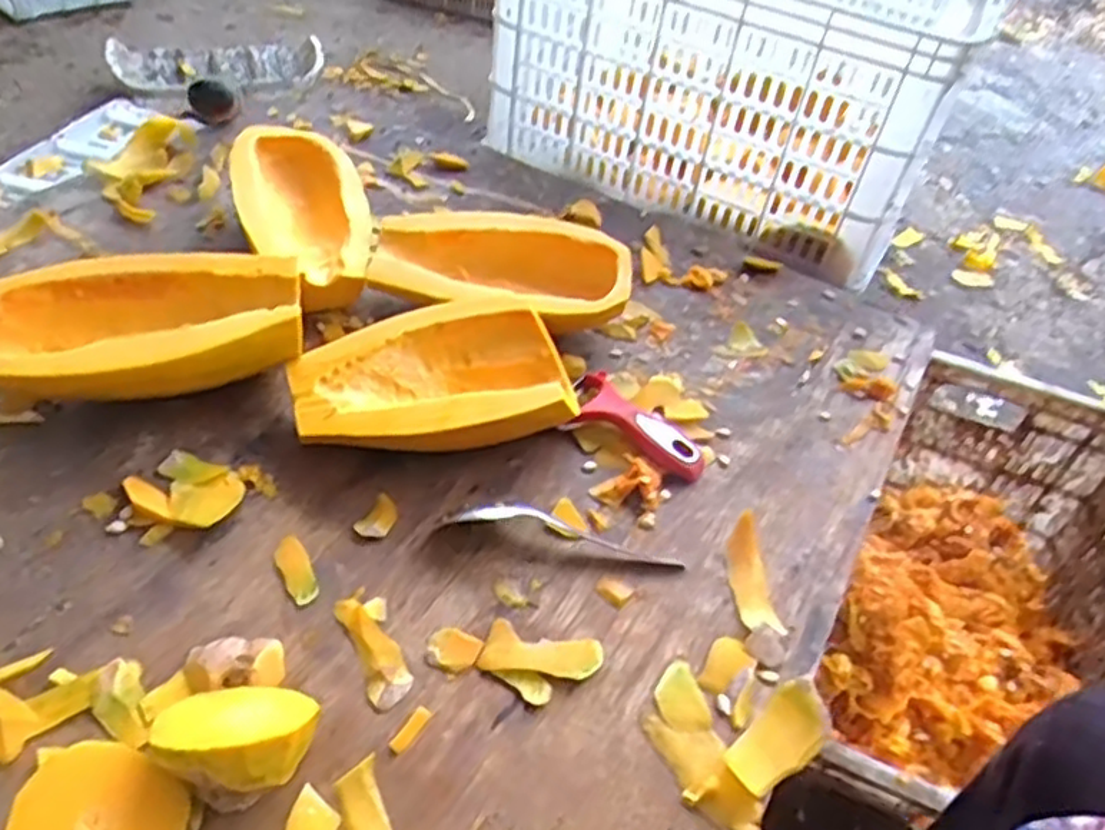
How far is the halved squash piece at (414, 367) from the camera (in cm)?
59.5
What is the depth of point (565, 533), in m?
0.528
